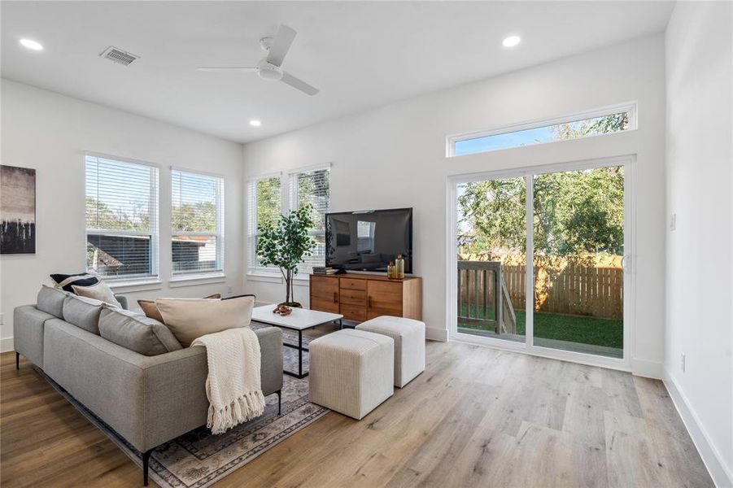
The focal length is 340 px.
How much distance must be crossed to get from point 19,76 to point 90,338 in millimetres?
3598

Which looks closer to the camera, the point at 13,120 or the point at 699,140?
the point at 699,140

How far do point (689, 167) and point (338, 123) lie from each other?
396cm

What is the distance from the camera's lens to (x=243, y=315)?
2.08 meters

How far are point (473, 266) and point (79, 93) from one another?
511 cm

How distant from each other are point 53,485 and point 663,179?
4568 millimetres

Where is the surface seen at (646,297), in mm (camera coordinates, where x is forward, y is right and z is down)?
(3047, 2474, 471)

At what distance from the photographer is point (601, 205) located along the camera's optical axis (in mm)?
3312

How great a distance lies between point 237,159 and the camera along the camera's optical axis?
621cm

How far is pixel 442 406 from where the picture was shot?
2477 mm

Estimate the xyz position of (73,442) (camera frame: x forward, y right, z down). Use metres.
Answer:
(2.00, -1.70, 1.15)

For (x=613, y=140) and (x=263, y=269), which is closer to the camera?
(x=613, y=140)

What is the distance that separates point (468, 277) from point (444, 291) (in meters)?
0.32

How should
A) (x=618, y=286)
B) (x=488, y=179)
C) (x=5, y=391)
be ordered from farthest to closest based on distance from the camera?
(x=488, y=179) > (x=618, y=286) > (x=5, y=391)

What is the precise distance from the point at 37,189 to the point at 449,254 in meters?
4.80

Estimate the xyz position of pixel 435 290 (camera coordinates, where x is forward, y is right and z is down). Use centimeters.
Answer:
(416, 84, 57)

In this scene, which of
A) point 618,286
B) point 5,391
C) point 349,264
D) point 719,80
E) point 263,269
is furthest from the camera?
point 263,269

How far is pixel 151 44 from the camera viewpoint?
3127 millimetres

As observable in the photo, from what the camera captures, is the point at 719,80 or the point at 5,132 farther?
the point at 5,132

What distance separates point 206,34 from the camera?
118 inches

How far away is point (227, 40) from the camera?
307 cm

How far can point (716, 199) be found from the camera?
1780 millimetres

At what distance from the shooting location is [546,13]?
2.73 metres
